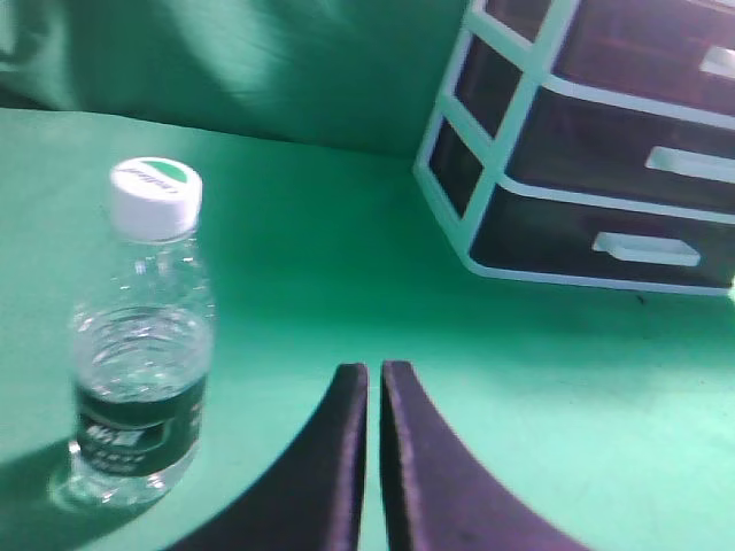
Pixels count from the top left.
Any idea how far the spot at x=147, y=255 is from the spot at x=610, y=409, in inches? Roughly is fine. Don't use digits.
fourteen inches
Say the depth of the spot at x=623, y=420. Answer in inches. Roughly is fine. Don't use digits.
seventeen inches
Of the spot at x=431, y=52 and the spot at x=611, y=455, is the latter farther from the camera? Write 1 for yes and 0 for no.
0
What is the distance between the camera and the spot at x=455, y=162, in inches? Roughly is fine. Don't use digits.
twenty-four inches
